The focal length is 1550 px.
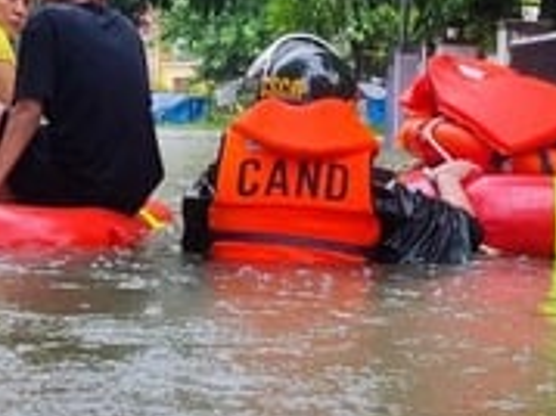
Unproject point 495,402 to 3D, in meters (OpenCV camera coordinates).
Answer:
(0.43, 0.38, 3.13)

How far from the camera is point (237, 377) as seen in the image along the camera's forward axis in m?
3.32

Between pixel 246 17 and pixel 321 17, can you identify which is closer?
pixel 321 17

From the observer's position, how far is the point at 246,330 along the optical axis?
3.99 meters

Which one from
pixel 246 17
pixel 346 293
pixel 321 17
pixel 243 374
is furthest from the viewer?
pixel 246 17

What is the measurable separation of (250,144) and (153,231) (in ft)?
3.94

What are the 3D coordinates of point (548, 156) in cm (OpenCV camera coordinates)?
(114, -22, 668)

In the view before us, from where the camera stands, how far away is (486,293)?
195 inches

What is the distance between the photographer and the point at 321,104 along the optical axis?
5.56 m

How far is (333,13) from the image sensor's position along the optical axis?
29.1 m

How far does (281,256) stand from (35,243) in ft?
3.12

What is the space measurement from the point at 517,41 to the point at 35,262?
1370 centimetres

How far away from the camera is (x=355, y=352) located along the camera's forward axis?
372 cm

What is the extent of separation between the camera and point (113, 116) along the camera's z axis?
600 cm

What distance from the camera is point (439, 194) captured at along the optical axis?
6.16 metres

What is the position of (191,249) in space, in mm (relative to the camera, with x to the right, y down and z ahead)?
(-326, 156, 5785)

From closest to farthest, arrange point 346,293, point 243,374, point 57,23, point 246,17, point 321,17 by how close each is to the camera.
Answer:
point 243,374 → point 346,293 → point 57,23 → point 321,17 → point 246,17

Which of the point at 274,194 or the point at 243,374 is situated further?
the point at 274,194

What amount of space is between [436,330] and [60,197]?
8.02 feet

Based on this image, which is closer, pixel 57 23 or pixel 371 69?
pixel 57 23

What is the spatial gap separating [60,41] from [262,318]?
2.00 m

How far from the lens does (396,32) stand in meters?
27.0

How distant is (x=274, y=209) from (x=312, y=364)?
2.09 metres
